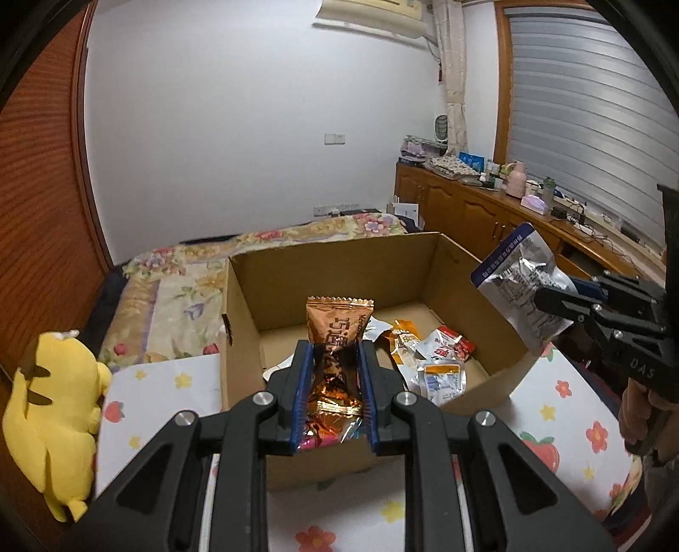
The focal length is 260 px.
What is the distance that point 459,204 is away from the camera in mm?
1564

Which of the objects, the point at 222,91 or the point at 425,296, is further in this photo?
the point at 222,91

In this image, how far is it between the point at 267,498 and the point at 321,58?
223.0cm

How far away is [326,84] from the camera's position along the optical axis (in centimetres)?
154.6

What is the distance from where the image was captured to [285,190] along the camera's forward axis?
192.9 cm

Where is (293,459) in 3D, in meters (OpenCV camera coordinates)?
(-0.025, 0.100, 0.120)

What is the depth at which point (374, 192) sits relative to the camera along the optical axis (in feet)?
7.317

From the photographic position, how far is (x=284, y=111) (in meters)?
1.577

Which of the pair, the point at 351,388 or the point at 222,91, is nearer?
the point at 351,388

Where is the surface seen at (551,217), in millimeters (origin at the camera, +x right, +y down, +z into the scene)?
(1223, -366, 1080)

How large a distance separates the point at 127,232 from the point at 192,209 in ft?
1.995

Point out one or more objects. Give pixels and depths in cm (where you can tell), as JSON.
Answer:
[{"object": "orange snack packet", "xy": [337, 339], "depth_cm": 12.2}, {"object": "flower-and-strawberry cloth", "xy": [564, 408]}, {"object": "cardboard box", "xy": [461, 271], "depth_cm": 33.6}]

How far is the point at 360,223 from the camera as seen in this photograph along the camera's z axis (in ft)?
4.469

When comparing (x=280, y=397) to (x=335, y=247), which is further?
(x=335, y=247)

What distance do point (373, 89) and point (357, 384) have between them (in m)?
2.250

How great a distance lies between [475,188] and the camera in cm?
145.7

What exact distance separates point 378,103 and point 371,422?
89.76 inches

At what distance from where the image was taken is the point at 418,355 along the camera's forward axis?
0.995ft
